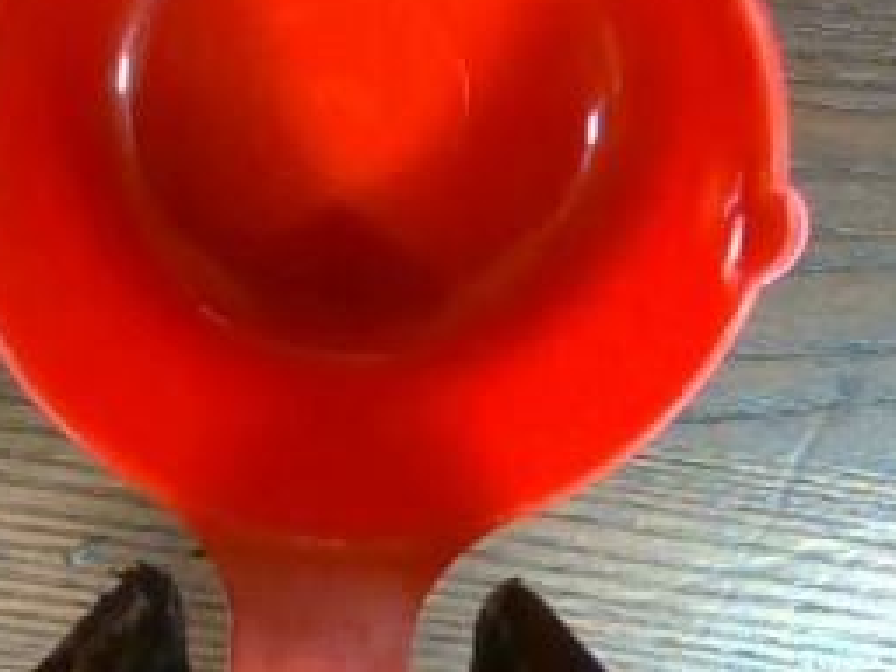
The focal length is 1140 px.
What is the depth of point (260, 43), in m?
0.101
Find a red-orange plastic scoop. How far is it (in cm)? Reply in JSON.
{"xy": [351, 159], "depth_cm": 10.4}
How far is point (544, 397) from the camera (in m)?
0.098
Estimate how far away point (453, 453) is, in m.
0.098
